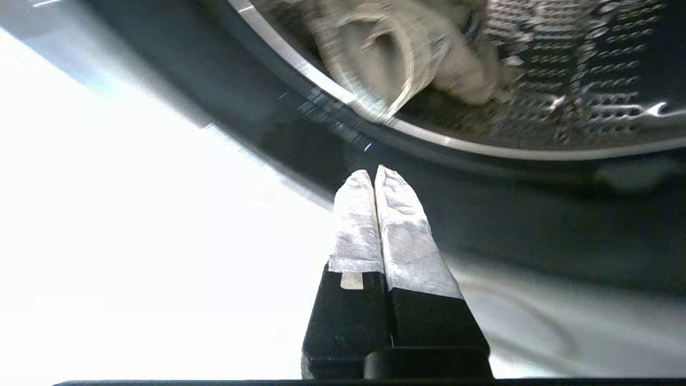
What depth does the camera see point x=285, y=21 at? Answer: approx. 32.5 cm
